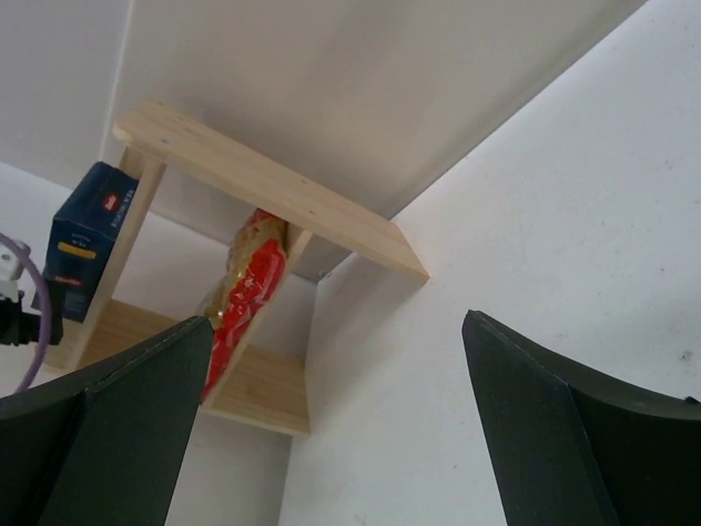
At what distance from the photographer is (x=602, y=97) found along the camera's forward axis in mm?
515

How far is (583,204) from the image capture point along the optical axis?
1.574 feet

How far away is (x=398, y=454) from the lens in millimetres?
585

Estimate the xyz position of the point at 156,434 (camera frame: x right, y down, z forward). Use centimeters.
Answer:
(-4.8, 4.2, 10.7)

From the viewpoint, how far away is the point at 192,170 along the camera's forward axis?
54.0 cm

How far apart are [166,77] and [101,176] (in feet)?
0.703

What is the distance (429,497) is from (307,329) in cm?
61.0

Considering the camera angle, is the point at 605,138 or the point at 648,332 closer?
the point at 648,332

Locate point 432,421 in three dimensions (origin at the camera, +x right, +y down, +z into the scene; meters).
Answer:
(0.104, 0.201, 0.555)

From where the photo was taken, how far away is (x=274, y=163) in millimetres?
717

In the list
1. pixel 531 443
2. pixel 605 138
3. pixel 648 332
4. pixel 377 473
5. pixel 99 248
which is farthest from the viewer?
pixel 377 473

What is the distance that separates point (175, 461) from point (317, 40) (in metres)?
0.628

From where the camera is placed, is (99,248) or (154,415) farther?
(99,248)

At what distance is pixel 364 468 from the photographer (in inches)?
25.15

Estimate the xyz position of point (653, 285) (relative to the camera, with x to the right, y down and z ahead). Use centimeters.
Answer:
(26.6, 2.0, 37.9)

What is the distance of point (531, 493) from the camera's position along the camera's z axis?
93 mm

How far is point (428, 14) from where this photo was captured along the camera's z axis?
0.579 meters

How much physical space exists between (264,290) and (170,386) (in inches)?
19.32

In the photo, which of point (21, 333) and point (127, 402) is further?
point (21, 333)

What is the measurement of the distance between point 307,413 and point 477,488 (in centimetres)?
46.3

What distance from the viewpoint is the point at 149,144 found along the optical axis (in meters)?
0.514

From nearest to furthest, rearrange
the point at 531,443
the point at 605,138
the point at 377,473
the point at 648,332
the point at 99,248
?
the point at 531,443 → the point at 648,332 → the point at 605,138 → the point at 99,248 → the point at 377,473

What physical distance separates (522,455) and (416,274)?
585 millimetres
